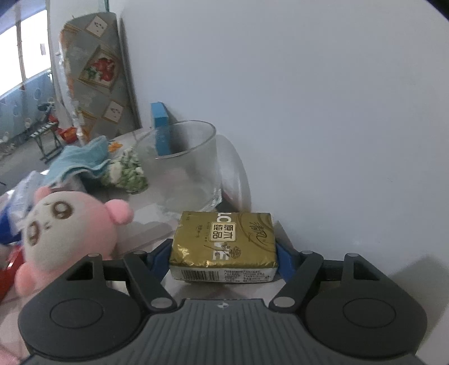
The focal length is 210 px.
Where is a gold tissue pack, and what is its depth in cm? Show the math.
Position in the image: (224, 244)
Edges: (171, 246), (275, 248)
Size in the image = sqrt((275 - 171)^2 + (248 - 246)^2) = 104 px
Real size ≈ 6.0 cm
Depth = focal length * real size / size in the image = 210 * 6.0 / 104 = 12.1 cm
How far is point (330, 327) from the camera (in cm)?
4.4
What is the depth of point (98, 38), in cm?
39.1
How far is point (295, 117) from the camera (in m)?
0.111
